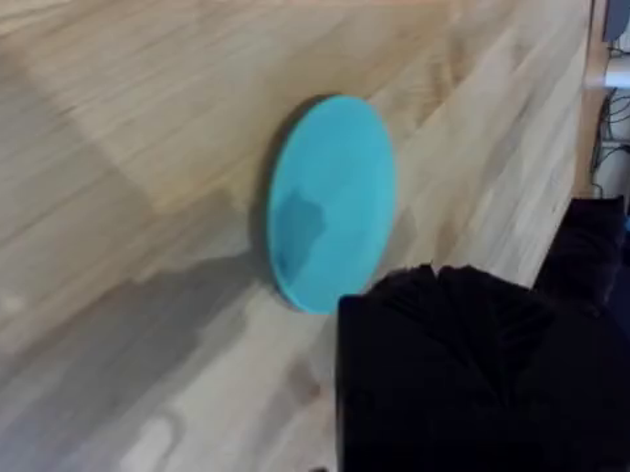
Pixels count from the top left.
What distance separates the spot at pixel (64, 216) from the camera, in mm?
145
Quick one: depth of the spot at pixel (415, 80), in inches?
12.3
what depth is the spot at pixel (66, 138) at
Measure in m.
0.142
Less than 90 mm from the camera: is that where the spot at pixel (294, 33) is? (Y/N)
N.
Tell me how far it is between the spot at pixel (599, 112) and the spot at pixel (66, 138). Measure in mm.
2358
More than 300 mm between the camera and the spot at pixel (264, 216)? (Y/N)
N.
